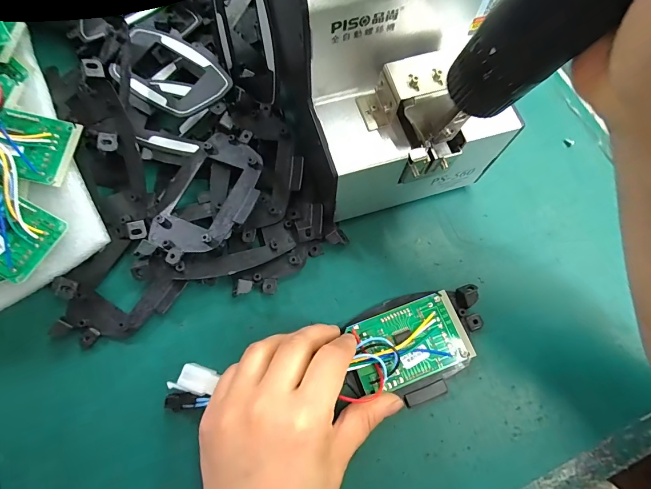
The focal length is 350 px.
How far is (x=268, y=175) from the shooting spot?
283 millimetres

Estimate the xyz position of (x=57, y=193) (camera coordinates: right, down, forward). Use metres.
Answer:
(-0.195, -0.037, 0.258)

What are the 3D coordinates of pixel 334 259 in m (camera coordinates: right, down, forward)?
(0.007, 0.012, 0.273)

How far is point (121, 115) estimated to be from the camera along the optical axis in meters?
0.259

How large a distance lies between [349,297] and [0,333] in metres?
0.246

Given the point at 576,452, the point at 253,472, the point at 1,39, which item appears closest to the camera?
the point at 253,472

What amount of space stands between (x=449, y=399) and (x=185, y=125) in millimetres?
290

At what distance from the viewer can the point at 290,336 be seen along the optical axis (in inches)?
8.44

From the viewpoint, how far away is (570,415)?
243 mm

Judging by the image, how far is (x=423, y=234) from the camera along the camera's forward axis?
0.924 ft

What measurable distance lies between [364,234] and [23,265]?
23.7 cm

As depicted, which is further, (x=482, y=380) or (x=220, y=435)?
(x=482, y=380)

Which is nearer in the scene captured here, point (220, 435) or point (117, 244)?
point (220, 435)

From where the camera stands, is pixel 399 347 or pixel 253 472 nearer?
pixel 253 472

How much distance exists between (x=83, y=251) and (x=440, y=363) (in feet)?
0.860

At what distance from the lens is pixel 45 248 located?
0.244 m

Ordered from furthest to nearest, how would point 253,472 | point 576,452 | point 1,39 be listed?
point 1,39, point 576,452, point 253,472

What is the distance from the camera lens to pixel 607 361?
0.255 metres

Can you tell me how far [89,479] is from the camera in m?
0.230

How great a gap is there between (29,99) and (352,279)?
11.44 inches

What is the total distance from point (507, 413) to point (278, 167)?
0.798ft

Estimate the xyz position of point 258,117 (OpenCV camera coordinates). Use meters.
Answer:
(-0.056, -0.105, 0.295)

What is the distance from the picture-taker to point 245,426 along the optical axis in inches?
6.99
